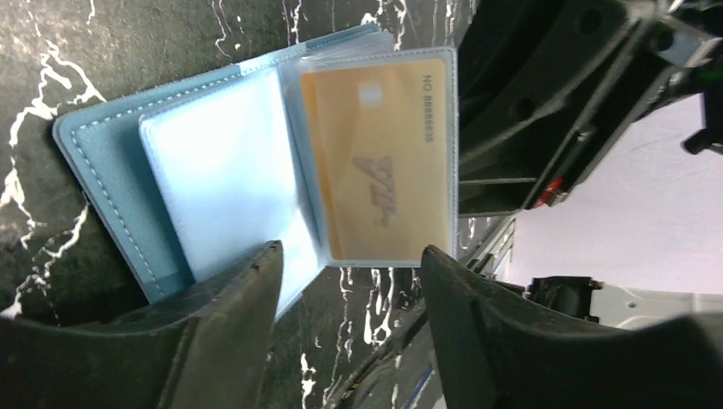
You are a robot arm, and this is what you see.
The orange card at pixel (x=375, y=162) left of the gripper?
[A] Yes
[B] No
[B]
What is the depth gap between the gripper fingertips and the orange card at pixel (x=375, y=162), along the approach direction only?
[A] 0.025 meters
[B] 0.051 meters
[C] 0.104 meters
[A]
